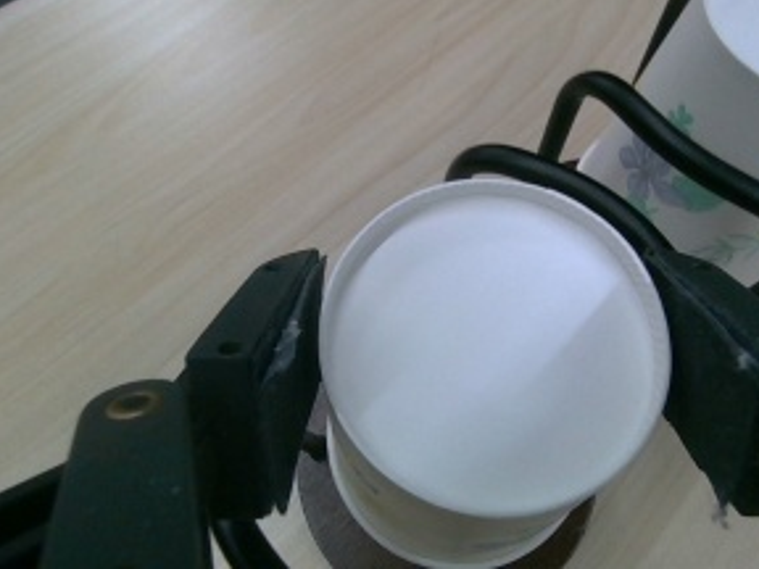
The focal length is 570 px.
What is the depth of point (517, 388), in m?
0.081
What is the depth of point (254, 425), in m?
0.070
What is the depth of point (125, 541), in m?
0.049
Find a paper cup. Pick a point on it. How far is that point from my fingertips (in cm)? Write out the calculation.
Where the fingertips would meet: pixel (476, 290), depth ≈ 11.4 cm
Paper cup: pixel (494, 354), depth ≈ 8.3 cm
Forward = object depth - fingertip depth = 8.3 - 11.4 = -3.1 cm
Right of the fingertips ≈ 0.0 cm
Down from the fingertips ≈ 0.7 cm
Total distance = √(forward² + right² + down²) = √((-3.1)² + 0.0² + 0.7²) = 3.2 cm
